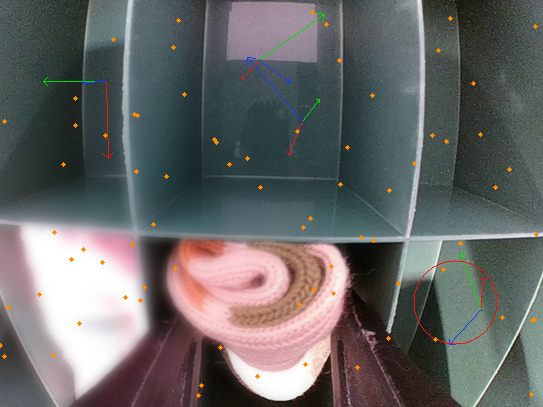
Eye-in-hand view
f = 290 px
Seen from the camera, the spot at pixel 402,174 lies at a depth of 6.1 cm.
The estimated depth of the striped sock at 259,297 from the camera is 6.1 cm.
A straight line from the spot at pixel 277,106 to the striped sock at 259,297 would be 8.2 cm long.
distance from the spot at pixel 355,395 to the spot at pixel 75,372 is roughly 9.7 cm
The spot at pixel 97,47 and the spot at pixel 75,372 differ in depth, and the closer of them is the spot at pixel 75,372.
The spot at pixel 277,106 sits 11.6 cm from the camera.
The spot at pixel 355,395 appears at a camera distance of 6.3 cm.
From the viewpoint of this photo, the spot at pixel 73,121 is 11.0 cm away.
